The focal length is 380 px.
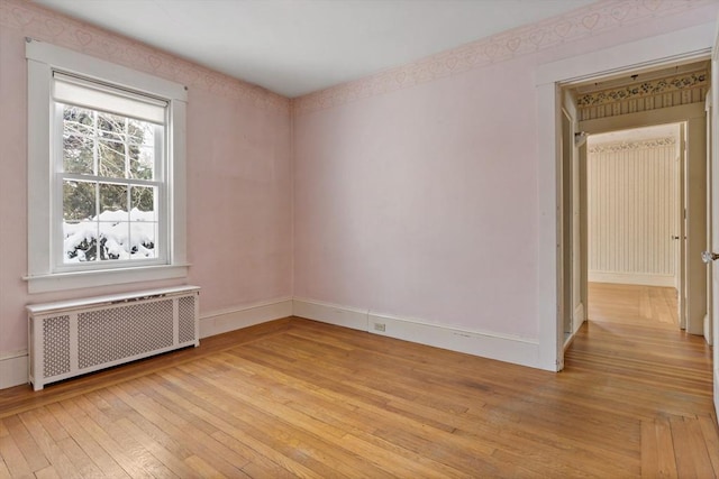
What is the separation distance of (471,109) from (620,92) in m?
2.03

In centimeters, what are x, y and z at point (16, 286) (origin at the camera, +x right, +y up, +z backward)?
(-258, -35, -282)

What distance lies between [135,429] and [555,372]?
2.98 m

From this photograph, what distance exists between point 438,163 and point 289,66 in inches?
73.9

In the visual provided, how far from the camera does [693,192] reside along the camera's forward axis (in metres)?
3.98

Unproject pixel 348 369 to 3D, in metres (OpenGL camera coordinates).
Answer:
(-0.09, -1.08, -3.12)

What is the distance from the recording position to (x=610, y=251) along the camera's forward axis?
7520mm

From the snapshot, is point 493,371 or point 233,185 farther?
point 233,185

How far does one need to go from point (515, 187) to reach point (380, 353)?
1.92 m

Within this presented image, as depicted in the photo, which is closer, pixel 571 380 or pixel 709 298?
pixel 571 380

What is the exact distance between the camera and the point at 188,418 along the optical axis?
7.57ft

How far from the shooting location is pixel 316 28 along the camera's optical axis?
318 cm

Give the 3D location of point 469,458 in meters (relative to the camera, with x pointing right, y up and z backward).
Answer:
(0.55, -1.11, -1.89)

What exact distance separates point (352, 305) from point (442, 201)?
5.40 feet

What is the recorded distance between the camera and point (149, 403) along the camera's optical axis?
2.52 meters

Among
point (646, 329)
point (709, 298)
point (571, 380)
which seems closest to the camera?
point (571, 380)

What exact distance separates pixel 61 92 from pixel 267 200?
221 cm

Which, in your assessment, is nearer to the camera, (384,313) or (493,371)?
(493,371)

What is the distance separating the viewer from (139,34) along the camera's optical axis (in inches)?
129

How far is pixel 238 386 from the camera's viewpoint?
2.79 metres

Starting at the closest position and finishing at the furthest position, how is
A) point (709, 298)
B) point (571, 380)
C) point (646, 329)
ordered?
point (571, 380) < point (709, 298) < point (646, 329)

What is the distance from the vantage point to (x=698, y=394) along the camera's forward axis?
2564 mm

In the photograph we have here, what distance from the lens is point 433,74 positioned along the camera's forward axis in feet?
12.2
